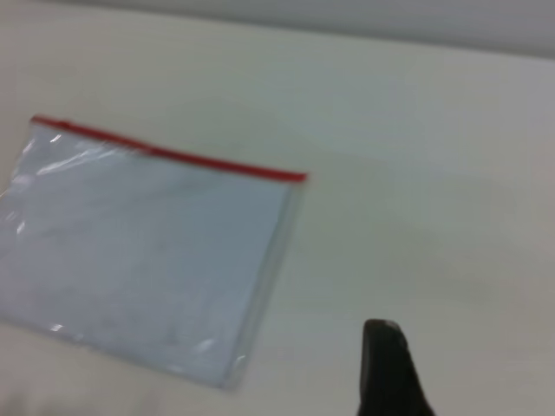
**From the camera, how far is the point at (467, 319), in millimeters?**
468mm

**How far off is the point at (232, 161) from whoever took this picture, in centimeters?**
58.2cm

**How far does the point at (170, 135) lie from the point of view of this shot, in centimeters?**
60.7cm

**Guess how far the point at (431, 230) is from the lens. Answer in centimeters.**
51.6cm

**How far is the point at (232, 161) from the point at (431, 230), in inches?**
8.7in

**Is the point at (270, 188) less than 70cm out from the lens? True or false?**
true

